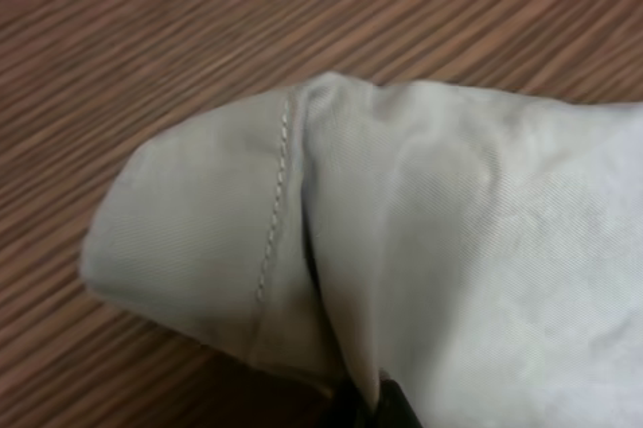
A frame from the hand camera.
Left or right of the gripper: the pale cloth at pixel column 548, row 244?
right
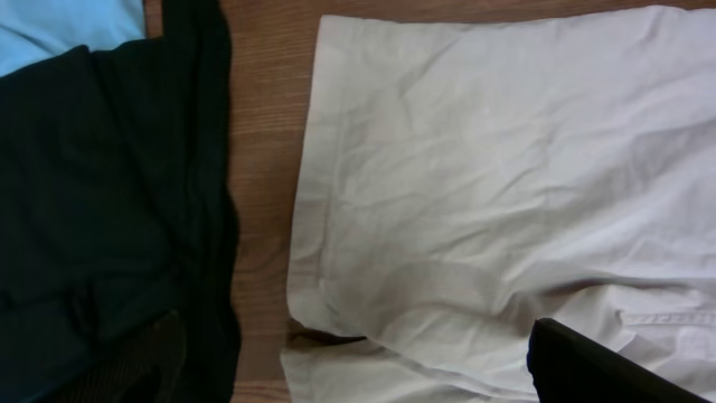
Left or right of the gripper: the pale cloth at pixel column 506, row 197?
right
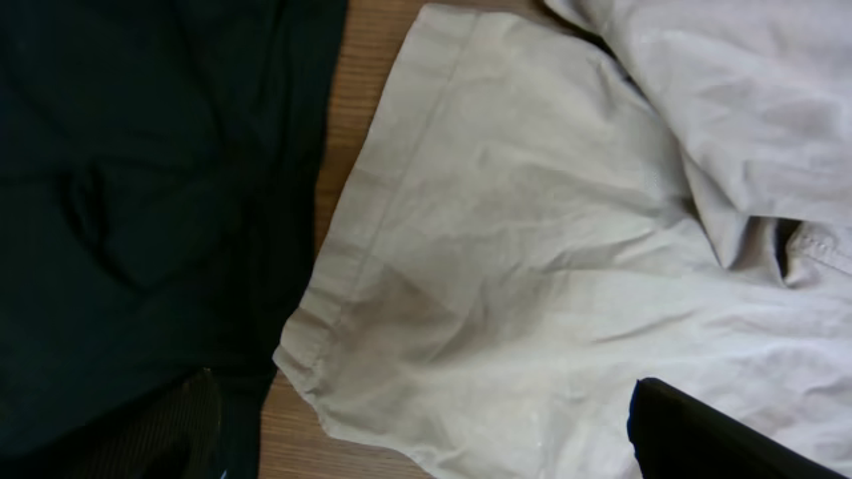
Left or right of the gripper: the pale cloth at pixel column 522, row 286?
right
